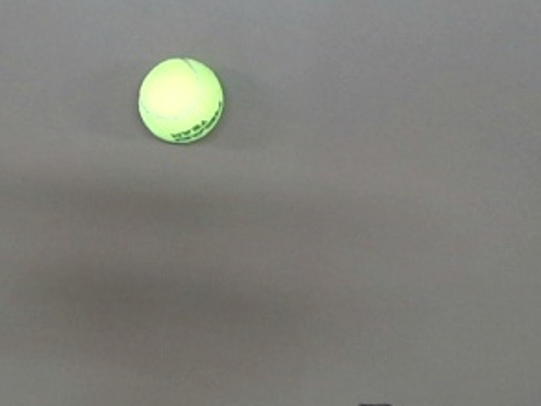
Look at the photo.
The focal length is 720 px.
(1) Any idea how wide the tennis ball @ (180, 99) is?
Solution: Best guess: 6.4 centimetres.
